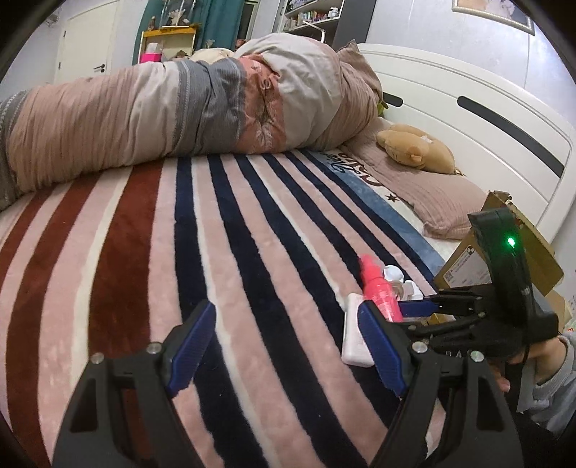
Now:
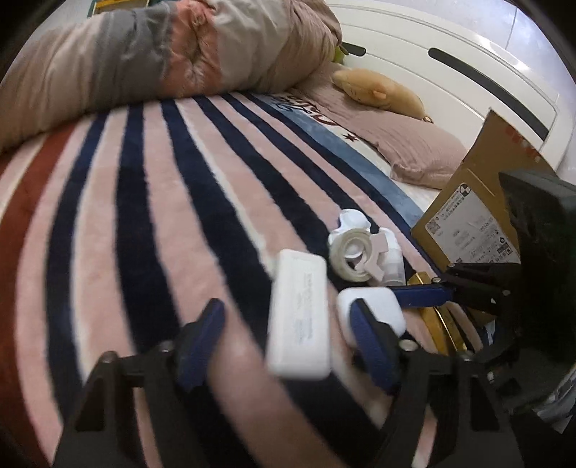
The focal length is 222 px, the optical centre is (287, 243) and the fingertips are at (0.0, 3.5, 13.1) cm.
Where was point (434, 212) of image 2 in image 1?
[450, 266]
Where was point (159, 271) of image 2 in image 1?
[280, 303]
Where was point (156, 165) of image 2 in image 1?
[255, 224]
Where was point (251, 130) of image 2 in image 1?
[317, 196]
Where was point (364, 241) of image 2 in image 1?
[398, 288]
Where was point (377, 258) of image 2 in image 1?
[406, 298]
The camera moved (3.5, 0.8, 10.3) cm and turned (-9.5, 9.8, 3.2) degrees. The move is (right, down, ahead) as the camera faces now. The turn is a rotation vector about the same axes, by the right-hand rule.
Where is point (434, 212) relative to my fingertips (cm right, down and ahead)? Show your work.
Match in image 1: (450, 266)
Lens distortion: too large to triangulate
Depth: about 20.1 cm
Right of the camera: about 16.1 cm
Down from the camera: about -3.4 cm
Offset = (right, down, depth) - fingertips = (16.1, -3.4, 20.1) - (0.0, 3.5, 13.1) = (16.1, -6.9, 7.0) cm
Between the fingers? no
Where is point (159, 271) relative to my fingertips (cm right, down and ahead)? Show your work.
Match in image 1: (280, 303)
Lens distortion: too large to triangulate
Depth: about 12.1 cm
Right of the camera: about -8.0 cm
Down from the camera: about 1.7 cm
Offset = (right, down, depth) - fingertips = (-8.0, 1.7, 12.1) - (0.0, 3.5, 13.1) = (-8.0, -1.8, -1.0) cm
Between the fingers? no
